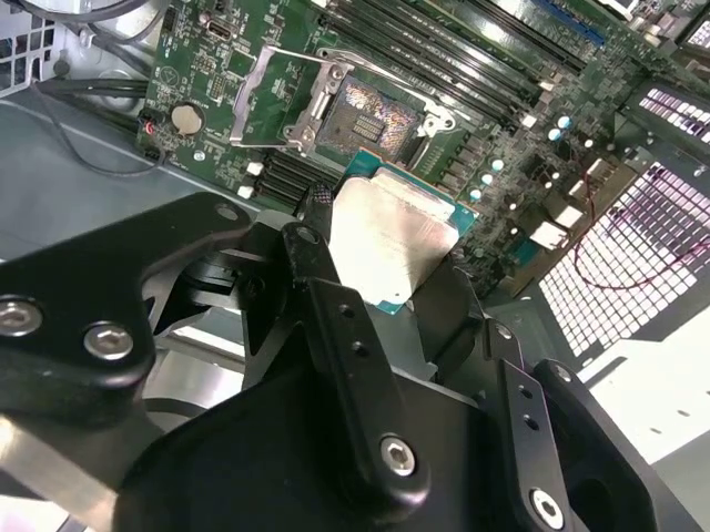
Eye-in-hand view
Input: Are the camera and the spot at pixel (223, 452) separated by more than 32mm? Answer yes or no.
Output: Yes
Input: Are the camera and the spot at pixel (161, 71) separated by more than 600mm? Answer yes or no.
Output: No
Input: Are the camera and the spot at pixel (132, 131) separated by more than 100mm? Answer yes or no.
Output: Yes
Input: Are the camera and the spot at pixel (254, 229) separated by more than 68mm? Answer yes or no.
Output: Yes
